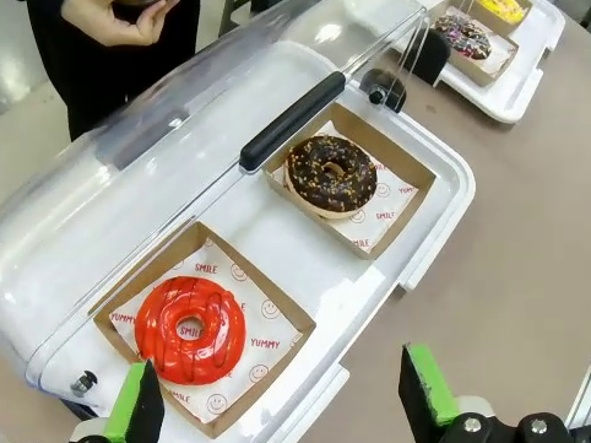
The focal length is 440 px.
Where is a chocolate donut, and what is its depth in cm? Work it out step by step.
Position in the image: (327, 171)
Edges: (298, 145), (364, 204)
Size in the image = √((364 - 298)² + (204 - 145)²) = 89 px
Physical size ≈ 9.0 cm
Depth = focal length · physical size / size in the image = 440 · 9.0 / 89 = 44.5 cm
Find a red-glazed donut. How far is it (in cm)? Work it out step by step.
Position in the image: (200, 361)
Edges: (135, 330), (244, 330)
Size in the image = 244 - 135 = 109 px
Physical size ≈ 9.1 cm
Depth = focal length · physical size / size in the image = 440 · 9.1 / 109 = 36.7 cm
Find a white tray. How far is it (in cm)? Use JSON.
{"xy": [505, 98], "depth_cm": 56.1}
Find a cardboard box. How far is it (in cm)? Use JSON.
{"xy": [350, 125], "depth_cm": 48.5}
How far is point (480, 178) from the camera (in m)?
0.505
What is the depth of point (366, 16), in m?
0.324
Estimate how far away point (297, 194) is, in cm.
42.6
